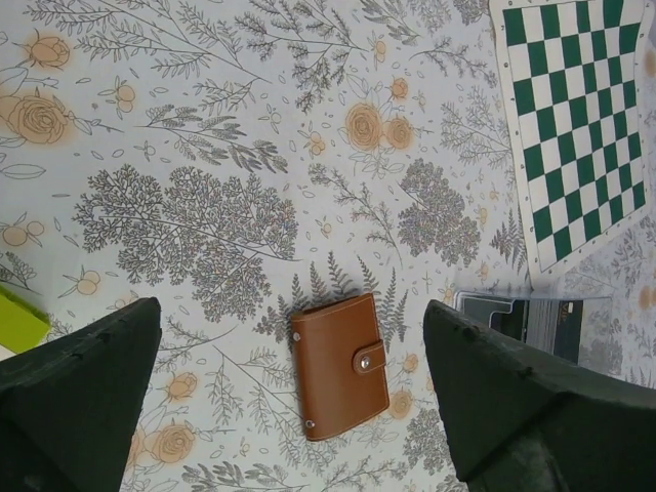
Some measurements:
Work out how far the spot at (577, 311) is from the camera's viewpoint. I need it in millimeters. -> 519 mm.
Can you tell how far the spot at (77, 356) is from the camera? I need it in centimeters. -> 8.8 cm from the camera.
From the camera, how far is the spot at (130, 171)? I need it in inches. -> Somewhere near 10.5 in.
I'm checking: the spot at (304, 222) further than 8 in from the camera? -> yes
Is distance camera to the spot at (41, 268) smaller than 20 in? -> yes
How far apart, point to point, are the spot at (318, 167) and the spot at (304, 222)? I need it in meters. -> They're about 0.046 m apart.
